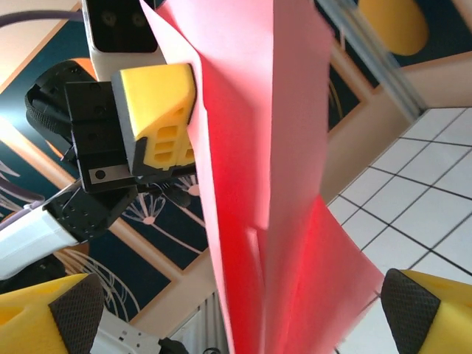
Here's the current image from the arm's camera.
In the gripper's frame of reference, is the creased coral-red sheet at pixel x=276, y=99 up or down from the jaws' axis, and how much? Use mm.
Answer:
52 mm up.
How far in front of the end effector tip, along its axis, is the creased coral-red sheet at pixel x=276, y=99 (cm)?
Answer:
Approx. 3.9 cm.
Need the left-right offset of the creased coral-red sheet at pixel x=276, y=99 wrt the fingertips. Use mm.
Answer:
12 mm to the right.
